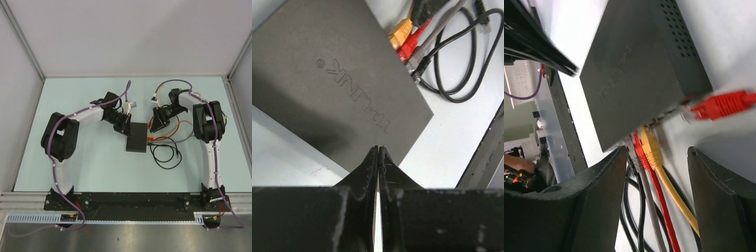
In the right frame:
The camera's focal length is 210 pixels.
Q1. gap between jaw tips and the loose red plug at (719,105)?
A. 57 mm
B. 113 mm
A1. A

